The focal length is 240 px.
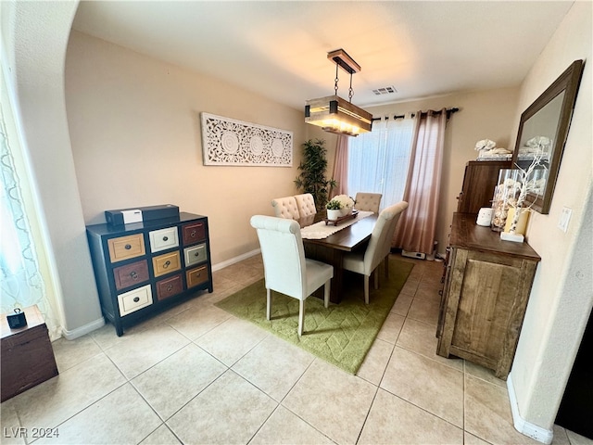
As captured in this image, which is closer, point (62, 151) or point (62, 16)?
point (62, 16)

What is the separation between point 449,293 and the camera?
5.57 ft

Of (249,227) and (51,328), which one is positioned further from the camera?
(249,227)

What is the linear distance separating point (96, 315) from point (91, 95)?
1.93 meters

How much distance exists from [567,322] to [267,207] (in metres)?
3.54

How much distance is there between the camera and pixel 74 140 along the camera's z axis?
6.62 feet

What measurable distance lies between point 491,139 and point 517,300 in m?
2.67

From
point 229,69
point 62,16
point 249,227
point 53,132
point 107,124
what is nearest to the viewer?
point 62,16

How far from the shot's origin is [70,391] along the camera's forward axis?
1.52 metres

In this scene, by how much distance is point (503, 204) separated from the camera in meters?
1.90

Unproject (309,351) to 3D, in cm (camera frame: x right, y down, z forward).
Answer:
(11, 101, 186)

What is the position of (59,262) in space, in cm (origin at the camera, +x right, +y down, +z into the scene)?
(-186, 32, 187)

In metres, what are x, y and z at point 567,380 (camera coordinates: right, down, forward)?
(1.39, 0.81, 1.21)

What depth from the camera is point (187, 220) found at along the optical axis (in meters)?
2.40

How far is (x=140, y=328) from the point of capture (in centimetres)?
212

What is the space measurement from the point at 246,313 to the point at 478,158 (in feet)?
10.4

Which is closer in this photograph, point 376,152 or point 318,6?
point 318,6

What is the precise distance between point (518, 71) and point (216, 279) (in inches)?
164

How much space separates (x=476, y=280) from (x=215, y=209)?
2.90 metres

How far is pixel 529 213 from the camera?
1.68 metres

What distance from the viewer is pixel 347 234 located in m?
2.48

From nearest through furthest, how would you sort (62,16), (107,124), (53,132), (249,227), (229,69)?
1. (62,16)
2. (53,132)
3. (107,124)
4. (229,69)
5. (249,227)

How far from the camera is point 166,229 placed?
7.36ft
